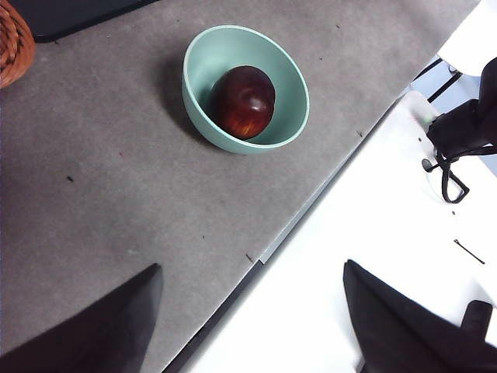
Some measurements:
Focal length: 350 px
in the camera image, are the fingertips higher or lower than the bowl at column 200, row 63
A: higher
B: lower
B
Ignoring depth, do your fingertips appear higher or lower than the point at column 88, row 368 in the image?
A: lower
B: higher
B
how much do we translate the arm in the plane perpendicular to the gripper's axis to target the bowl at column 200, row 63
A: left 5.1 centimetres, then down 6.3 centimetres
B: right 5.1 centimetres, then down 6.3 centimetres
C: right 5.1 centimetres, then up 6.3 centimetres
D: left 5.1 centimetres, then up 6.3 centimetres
D
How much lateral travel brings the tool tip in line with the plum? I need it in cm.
Left 1.1 centimetres.
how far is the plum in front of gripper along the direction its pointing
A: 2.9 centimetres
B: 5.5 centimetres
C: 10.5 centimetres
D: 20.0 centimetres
D
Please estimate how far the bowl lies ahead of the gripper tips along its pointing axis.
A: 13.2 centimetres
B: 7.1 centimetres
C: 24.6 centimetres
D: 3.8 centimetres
C
